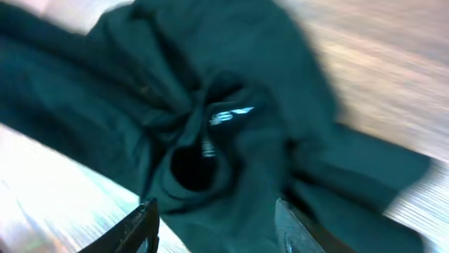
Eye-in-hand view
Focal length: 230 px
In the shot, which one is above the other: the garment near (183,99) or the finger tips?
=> the garment near (183,99)
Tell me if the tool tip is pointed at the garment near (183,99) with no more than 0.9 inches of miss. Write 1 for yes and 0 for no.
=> 0
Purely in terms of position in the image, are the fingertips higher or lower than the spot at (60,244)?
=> higher
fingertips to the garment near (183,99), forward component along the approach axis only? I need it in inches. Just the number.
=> 5.9
